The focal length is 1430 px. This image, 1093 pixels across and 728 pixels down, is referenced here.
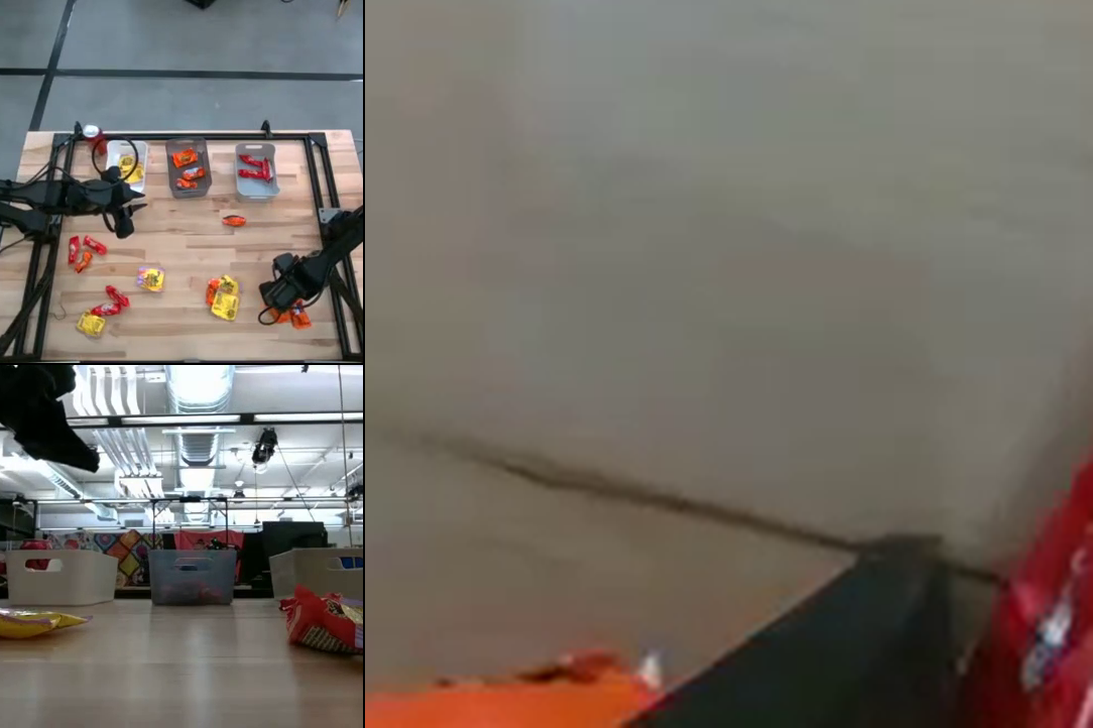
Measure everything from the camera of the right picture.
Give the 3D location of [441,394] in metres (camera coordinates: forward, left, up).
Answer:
(0.109, 0.019, -0.002)

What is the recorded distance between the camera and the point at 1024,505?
104 mm

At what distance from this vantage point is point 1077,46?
0.089 m

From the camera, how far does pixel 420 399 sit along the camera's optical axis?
0.358 feet

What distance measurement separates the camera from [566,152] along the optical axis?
0.324ft

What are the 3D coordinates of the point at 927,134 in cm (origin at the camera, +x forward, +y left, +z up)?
(9.3, -1.3, 1.5)

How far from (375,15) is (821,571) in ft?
0.157

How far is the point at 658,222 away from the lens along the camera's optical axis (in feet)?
0.328

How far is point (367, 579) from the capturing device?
0.385 ft

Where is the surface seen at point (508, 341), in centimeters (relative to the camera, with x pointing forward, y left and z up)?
(10.6, 1.4, 0.2)

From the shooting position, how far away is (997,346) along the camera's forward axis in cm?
9.9

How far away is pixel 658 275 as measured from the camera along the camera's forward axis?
0.102 m

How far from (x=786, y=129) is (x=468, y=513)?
3.8 cm

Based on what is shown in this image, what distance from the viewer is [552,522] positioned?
0.112 meters

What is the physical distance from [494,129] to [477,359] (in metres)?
0.017

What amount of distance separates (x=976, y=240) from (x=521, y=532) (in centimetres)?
4.1

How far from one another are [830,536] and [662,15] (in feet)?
0.128

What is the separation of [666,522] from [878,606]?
2.5cm
